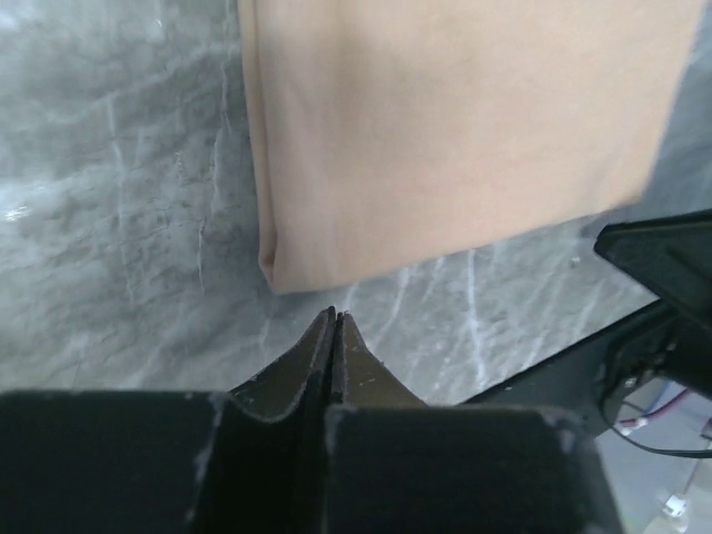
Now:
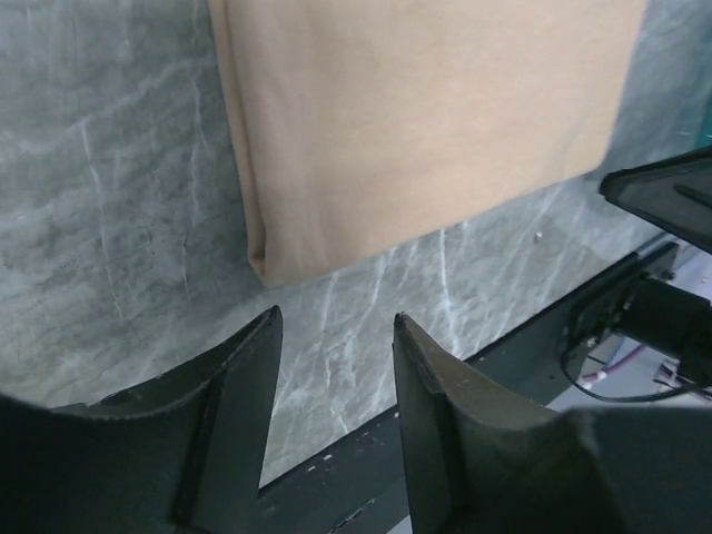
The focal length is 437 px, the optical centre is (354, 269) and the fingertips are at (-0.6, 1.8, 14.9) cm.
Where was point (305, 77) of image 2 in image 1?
[329, 82]
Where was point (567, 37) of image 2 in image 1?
[608, 60]
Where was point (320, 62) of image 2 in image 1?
[345, 70]
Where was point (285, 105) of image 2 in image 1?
[306, 107]
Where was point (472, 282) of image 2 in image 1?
[501, 303]
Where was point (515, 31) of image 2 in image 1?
[551, 52]
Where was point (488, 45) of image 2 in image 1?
[522, 66]
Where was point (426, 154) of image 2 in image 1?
[450, 173]
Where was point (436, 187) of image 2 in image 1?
[459, 207]
